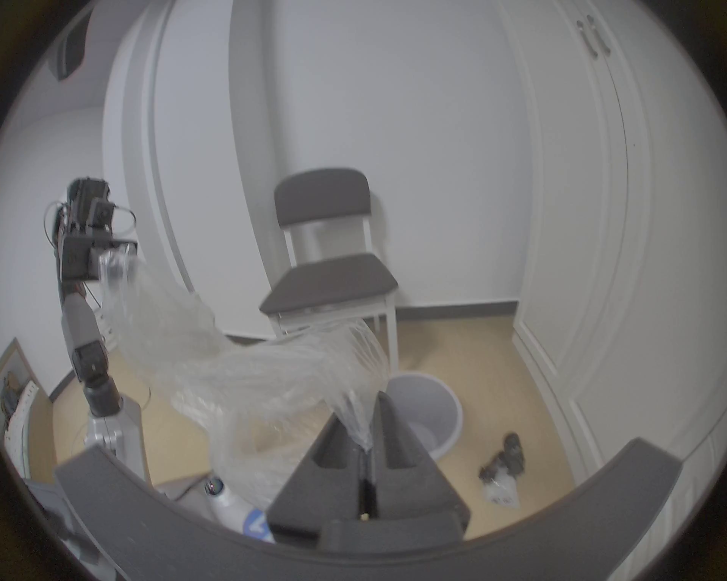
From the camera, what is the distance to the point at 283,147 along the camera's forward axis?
0.77 meters

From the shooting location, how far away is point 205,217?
69.2cm

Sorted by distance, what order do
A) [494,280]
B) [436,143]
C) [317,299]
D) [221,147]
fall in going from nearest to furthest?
[317,299]
[221,147]
[436,143]
[494,280]

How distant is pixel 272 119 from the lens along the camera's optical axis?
2.320 feet

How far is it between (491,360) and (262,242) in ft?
3.59

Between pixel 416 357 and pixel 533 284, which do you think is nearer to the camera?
pixel 533 284

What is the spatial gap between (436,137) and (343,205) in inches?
19.50

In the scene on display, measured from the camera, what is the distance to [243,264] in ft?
2.52

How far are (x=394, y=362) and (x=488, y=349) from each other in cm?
48.1

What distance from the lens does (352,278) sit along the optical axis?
585mm

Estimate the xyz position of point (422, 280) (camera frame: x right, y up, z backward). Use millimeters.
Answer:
(304, 52, -976)

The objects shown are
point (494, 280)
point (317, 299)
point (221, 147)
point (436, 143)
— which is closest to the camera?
point (317, 299)

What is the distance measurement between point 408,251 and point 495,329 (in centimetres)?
61.1

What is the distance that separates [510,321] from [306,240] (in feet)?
3.89

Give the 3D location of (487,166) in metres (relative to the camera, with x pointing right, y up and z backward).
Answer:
(0.536, 0.536, -0.672)

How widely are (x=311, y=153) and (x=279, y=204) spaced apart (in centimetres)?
30.8

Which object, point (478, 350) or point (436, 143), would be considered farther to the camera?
point (478, 350)

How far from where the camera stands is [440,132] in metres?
0.65

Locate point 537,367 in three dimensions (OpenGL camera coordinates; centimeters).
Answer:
(65.5, -28.9, -55.3)

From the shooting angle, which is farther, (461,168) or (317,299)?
(461,168)

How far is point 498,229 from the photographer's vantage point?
2.581ft

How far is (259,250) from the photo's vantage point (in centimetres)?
73.3

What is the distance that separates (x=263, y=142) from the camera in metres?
0.70
